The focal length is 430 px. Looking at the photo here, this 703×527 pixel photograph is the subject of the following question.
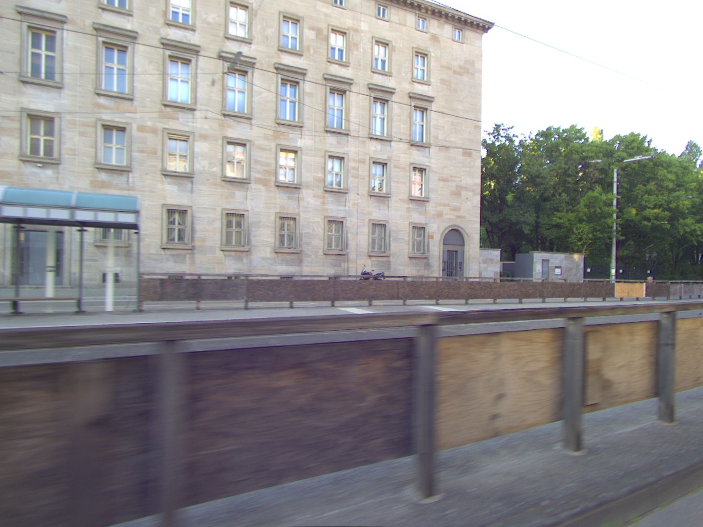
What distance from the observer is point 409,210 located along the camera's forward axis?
32.0 m

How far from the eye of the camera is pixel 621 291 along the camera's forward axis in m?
21.8

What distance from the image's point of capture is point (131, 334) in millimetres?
8731

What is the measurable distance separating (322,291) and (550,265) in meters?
31.0

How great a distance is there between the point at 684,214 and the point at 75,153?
4906 cm

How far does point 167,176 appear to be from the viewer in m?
24.7

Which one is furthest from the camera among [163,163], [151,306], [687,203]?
[687,203]

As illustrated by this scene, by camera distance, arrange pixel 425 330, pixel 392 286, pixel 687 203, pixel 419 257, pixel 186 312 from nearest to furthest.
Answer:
1. pixel 425 330
2. pixel 186 312
3. pixel 392 286
4. pixel 419 257
5. pixel 687 203

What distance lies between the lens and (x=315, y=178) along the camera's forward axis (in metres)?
28.7

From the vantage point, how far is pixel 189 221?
994 inches

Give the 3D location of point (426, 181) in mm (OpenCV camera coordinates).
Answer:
(5625, -5895, 32613)

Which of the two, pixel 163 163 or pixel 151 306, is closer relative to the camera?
pixel 151 306

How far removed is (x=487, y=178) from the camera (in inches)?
1896

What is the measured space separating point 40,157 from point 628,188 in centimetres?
4873

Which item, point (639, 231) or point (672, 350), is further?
point (639, 231)

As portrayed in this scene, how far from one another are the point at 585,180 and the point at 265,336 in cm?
4064

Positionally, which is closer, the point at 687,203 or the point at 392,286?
the point at 392,286

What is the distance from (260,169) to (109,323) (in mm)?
19086

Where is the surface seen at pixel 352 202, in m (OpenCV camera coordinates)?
(0.04, -4.07, 29.96)

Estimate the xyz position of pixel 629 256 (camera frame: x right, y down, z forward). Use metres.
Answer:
(27.73, -0.69, 43.98)

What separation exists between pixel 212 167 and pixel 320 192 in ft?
23.2

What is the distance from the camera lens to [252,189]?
2685cm

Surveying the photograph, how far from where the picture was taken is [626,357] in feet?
12.8
